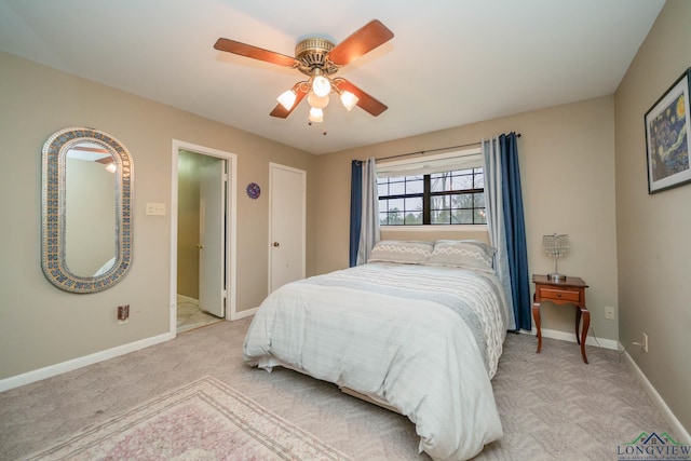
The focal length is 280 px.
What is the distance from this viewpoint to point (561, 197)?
9.31 ft

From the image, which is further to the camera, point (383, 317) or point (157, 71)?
point (157, 71)

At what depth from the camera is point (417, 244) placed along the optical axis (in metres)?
3.37

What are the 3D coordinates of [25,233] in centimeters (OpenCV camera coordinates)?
(-239, 2, 206)

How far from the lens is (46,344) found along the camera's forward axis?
212 centimetres

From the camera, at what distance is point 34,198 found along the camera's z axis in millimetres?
2096

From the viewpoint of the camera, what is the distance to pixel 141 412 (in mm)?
1674

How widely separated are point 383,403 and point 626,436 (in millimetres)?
1296

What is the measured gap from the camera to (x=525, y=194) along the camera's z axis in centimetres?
301

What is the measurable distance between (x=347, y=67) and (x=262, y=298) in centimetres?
299

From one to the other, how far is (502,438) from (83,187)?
11.4 feet

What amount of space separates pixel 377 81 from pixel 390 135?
139cm

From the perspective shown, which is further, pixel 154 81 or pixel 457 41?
pixel 154 81

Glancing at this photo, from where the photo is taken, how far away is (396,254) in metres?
3.38

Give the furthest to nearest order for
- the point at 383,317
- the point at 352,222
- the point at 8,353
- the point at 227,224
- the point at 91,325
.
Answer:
the point at 352,222, the point at 227,224, the point at 91,325, the point at 8,353, the point at 383,317

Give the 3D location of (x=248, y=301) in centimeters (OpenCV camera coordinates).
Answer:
(-127, 93, 362)

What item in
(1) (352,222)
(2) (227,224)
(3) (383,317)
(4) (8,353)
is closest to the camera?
(3) (383,317)

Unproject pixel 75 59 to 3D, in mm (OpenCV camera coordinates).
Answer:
(-2045, -1290, 2088)

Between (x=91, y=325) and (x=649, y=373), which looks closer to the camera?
(x=649, y=373)

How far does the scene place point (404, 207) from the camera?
3953 mm

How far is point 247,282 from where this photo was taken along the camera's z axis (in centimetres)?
361

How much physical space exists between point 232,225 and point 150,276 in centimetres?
103

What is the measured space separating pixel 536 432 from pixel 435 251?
1.85 m
